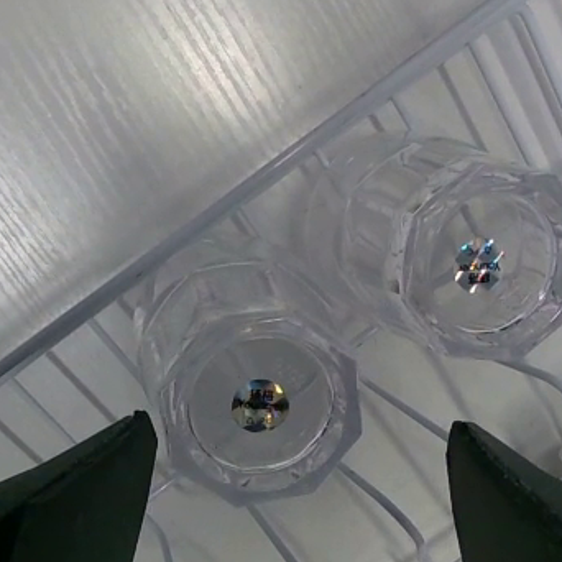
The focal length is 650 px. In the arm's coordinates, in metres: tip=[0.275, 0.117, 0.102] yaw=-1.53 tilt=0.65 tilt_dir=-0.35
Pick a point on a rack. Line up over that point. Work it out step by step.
Rack: pixel (488, 84)
Where the gripper would land: (299, 432)
Error right in the image ≈ 0.091 m
Error up in the image ≈ 0.088 m
Image right, in the arm's axes = (cos(yaw), sin(yaw)) = (cos(-1.53), sin(-1.53)) = (0.041, -0.999)
Image up, in the arm's axes = (-sin(yaw), cos(yaw)) = (0.999, 0.041)
Move = error right × image right + error up × image up = 0.091 × (0.041, -0.999) + 0.088 × (0.999, 0.041) = (0.092, -0.087) m
Target = tip + move = (0.275, 0.117) + (0.092, -0.087) = (0.367, 0.030) m
Length of the move = √(0.092² + (-0.087)²) = 0.127 m
Lined up to begin with (within 0.02 m)? 0.127 ≥ 0.02, so no
